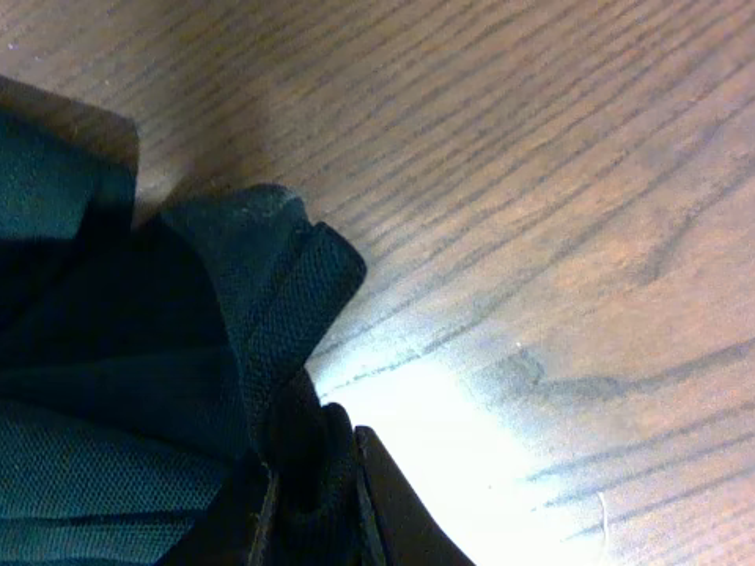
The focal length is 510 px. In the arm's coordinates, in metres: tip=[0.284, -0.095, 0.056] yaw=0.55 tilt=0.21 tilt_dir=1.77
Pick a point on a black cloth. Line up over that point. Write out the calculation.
Black cloth: pixel (63, 354)
Spot straight below the gripper: (315, 467)
Gap right in the picture ≈ -0.069 m
Gap up in the picture ≈ 0.000 m
Picture right, in the arm's axes = (cos(yaw), sin(yaw)) = (cos(0.55), sin(0.55)) = (0.853, 0.523)
Picture up, in the arm's axes = (-sin(yaw), cos(yaw)) = (-0.523, 0.853)
Move = gap right × picture right + gap up × picture up = -0.069 × (0.853, 0.523) + 0.000 × (-0.523, 0.853) = (-0.059, -0.036) m
Goal = tip + move = (0.284, -0.095) + (-0.059, -0.036) = (0.225, -0.131) m
Length of the move = √((-0.059)² + (-0.036)²) = 0.069 m
Lined up to begin with (within 0.02 m)? 0.069 ≥ 0.02, so no
